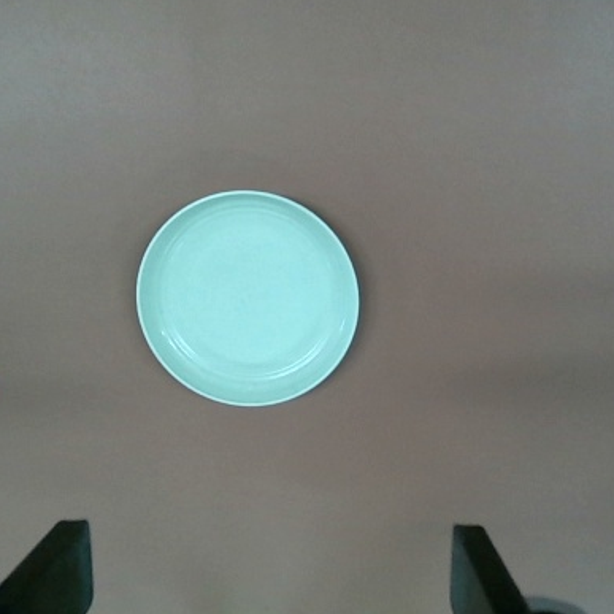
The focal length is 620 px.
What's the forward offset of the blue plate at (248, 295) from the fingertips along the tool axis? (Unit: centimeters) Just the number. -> 41.1
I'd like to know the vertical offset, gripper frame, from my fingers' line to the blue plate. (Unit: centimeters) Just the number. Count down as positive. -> -3.0
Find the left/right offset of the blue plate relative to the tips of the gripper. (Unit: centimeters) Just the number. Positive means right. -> -5.0
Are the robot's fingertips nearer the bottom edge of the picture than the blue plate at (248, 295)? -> yes
